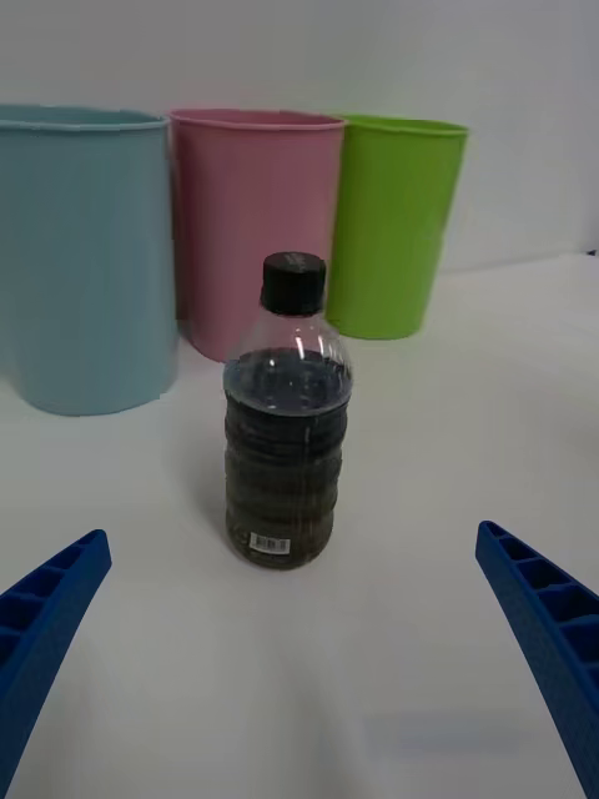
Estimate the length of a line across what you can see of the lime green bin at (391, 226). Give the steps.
True span ≈ 25.9 cm
Edges: (383, 339), (407, 120)
Apparent span = √((407 − 383)² + (339 − 120)²) = 220 px
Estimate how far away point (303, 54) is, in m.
0.51
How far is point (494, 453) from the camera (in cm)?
41.4
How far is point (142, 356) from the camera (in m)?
0.42
